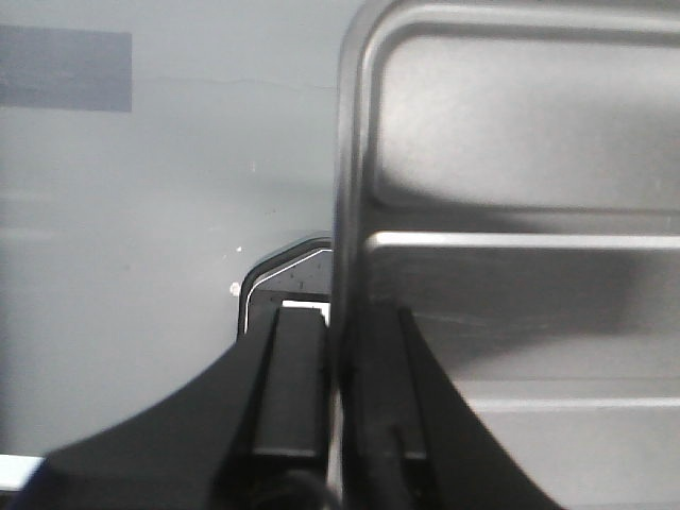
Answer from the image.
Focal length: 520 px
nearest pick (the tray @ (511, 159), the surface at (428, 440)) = surface at (428, 440)
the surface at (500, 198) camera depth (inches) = 5.4
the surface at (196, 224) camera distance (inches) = 37.5
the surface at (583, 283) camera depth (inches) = 5.8
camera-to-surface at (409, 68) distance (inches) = 5.0
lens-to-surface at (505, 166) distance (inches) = 5.4
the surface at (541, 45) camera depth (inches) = 5.1
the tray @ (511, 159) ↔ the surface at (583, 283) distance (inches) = 1.6
